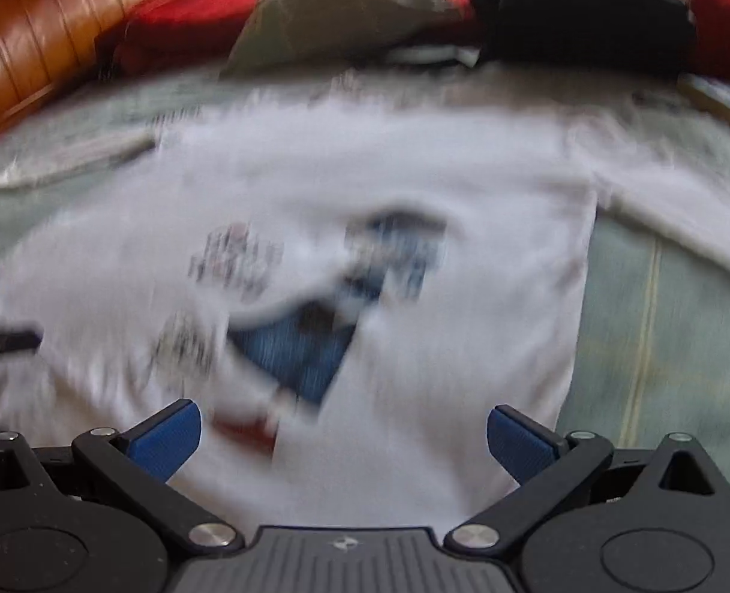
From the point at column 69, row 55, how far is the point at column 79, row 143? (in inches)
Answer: 33.8
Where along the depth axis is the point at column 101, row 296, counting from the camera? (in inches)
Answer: 10.7
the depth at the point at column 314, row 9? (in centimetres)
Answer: 67.4
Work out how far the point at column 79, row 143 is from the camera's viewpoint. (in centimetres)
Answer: 58.0
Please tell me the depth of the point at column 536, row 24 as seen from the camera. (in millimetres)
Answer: 500
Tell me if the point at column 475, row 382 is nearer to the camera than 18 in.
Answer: yes
